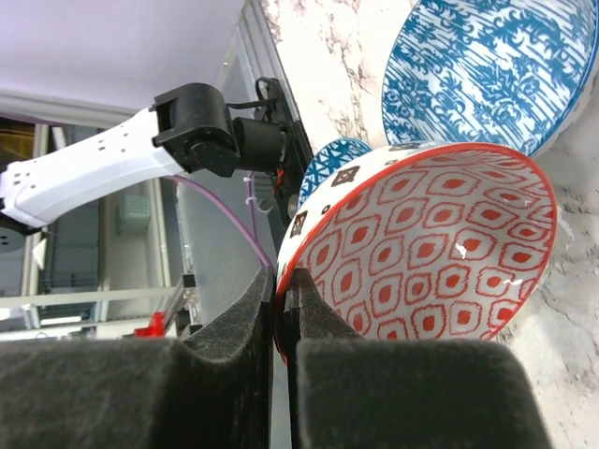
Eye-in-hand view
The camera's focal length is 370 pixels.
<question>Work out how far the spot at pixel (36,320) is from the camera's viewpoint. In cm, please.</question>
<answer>187.9 centimetres.</answer>
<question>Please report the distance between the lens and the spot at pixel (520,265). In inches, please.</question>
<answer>The camera is 6.6 inches from the spot at pixel (520,265).</answer>
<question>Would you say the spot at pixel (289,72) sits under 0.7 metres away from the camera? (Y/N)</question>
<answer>Y</answer>
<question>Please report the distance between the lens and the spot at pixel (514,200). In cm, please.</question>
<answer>15.6 centimetres.</answer>
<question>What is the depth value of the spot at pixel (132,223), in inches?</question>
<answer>That's 91.5 inches.</answer>
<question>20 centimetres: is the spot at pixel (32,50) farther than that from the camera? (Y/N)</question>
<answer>Y</answer>
